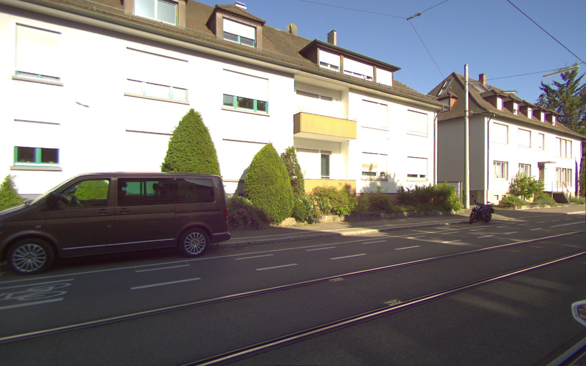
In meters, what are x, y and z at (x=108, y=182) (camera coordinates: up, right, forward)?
(0.05, -3.92, 6.31)

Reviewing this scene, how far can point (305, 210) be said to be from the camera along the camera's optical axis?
1267cm

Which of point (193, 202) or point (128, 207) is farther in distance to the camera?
point (193, 202)

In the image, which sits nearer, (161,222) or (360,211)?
(161,222)

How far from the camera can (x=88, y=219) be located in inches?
240

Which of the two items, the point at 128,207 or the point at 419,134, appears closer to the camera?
the point at 128,207

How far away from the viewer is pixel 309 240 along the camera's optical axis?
371 inches

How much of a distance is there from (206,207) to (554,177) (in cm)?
4003

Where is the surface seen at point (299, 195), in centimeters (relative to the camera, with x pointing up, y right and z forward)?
(-43, 20, 1309)

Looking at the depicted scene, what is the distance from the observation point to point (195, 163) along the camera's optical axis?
407 inches

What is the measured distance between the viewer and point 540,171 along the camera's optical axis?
3066 centimetres

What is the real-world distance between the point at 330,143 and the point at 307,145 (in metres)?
1.63

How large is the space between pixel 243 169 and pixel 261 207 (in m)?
2.73

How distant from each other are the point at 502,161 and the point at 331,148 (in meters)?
19.0

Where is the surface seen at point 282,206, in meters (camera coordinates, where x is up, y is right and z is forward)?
(-0.80, -0.51, 12.00)

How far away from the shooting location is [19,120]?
31.6 feet

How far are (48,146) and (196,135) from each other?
4.81 meters

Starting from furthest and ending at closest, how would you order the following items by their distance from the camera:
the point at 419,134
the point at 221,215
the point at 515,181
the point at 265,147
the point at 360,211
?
the point at 515,181 → the point at 419,134 → the point at 360,211 → the point at 265,147 → the point at 221,215

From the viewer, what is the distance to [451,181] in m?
23.1

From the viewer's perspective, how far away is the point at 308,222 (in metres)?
12.9

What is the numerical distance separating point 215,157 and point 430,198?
1397cm

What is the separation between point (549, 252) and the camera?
23.8 ft

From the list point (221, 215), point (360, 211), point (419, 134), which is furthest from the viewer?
point (419, 134)
